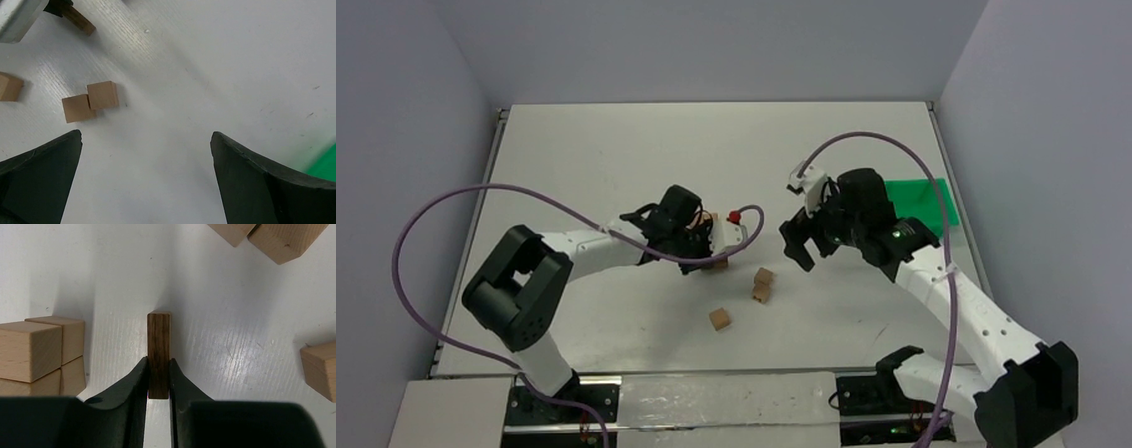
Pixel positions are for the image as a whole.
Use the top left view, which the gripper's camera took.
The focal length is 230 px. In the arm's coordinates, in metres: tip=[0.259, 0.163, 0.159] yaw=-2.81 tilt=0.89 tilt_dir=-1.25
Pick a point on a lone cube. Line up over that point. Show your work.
Lone cube: at (0, 84)
Going straight down, the gripper lands at: (149, 123)
Gap right in the image: about -0.175 m
Gap up in the image: about 0.048 m
Image right, in the arm's axes = (cos(yaw), sin(yaw)) = (cos(-2.81), sin(-2.81)) = (-0.946, -0.326)
Image up, in the arm's axes = (-sin(yaw), cos(yaw)) = (0.326, -0.946)
Move = gap right * image right + gap up * image up = -0.175 * (-0.946, -0.326) + 0.048 * (0.326, -0.946) = (0.181, 0.012) m
Target = tip + move = (0.259, 0.163) + (0.181, 0.012) = (0.440, 0.175) m
Length of the move = sqrt(0.181^2 + 0.012^2) = 0.181 m
Lined up to begin with (within 0.02 m)? 0.181 >= 0.02, so no
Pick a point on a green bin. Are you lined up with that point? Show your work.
Green bin: at (324, 164)
Going straight down, the gripper lands at: (149, 123)
Gap right in the image: about 0.207 m
Gap up in the image: about -0.048 m
Image right, in the arm's axes = (cos(yaw), sin(yaw)) = (cos(-2.81), sin(-2.81)) = (-0.946, -0.326)
Image up, in the arm's axes = (-sin(yaw), cos(yaw)) = (0.326, -0.946)
Move = gap right * image right + gap up * image up = 0.207 * (-0.946, -0.326) + (-0.048) * (0.326, -0.946) = (-0.211, -0.022) m
Target = tip + move = (0.259, 0.163) + (-0.211, -0.022) = (0.048, 0.141) m
Length of the move = sqrt((-0.211)^2 + (-0.022)^2) = 0.212 m
Lined up (within 0.02 m)? 0.212 >= 0.02, so no
